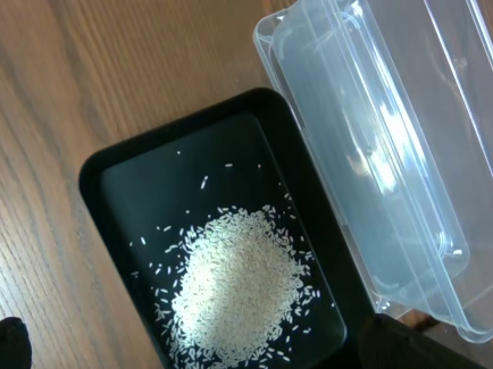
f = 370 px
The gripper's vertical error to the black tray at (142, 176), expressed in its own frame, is 4.3 centimetres down.
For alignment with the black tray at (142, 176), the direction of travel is left.
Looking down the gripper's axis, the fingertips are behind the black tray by 22.0 centimetres.
